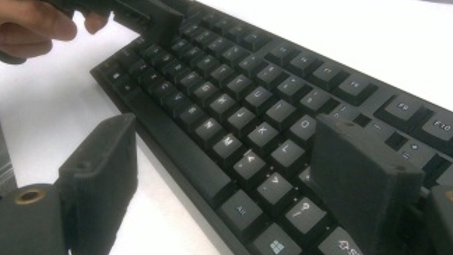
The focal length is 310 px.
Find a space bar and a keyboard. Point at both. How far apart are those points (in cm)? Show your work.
Space bar: at (204, 173), depth: about 17.1 cm
Keyboard: at (228, 93), depth: about 20.9 cm
Difference in the image plane: about 5.0 cm
Depth difference = 20.9 - 17.1 = 3.8 cm
Total distance = sqrt(difference in the image plane^2 + depth difference^2) = sqrt(5.0^2 + 3.8^2) = 6.3 cm
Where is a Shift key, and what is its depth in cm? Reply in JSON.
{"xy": [341, 252], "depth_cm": 12.5}
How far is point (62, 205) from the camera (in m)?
0.07
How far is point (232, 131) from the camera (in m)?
0.19
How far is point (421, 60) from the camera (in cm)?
20.3
